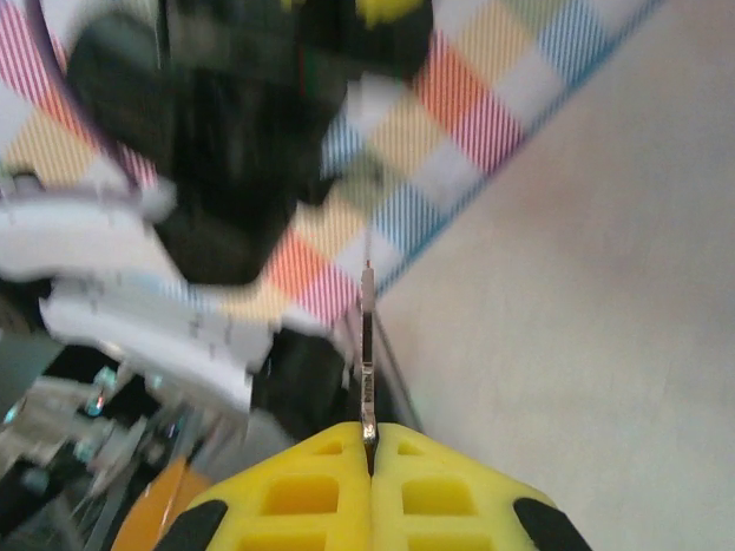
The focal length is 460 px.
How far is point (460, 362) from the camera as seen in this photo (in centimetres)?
44.7

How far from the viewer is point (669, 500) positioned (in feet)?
0.795

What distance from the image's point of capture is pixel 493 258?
52.1cm

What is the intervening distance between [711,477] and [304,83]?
271 mm

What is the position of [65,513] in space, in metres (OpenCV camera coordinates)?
(-1.966, 1.553, 2.960)

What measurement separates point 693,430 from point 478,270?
0.294 metres

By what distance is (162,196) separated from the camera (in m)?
0.272

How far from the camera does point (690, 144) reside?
396mm

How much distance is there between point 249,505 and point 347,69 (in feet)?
0.461

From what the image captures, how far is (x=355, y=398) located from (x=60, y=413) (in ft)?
3.546

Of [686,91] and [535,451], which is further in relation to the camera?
[686,91]

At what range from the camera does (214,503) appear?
0.205 feet

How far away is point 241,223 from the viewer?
256mm

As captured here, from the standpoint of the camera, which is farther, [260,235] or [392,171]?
[392,171]

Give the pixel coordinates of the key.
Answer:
(367,346)

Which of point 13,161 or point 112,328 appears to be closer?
point 112,328

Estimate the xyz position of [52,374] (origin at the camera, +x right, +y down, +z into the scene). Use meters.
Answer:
(-0.764, 0.241, 1.103)

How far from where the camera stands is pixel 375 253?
2.416ft
